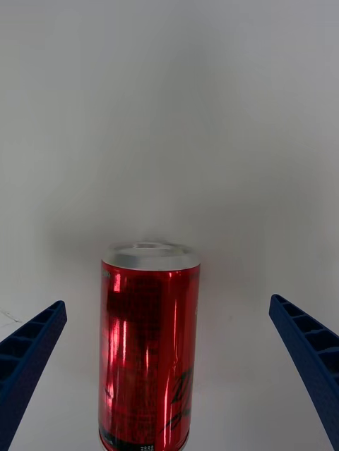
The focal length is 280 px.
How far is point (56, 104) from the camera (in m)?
0.173
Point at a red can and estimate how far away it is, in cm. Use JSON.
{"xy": [150, 351], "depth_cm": 12.8}
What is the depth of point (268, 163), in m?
0.162
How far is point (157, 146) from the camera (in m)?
0.168
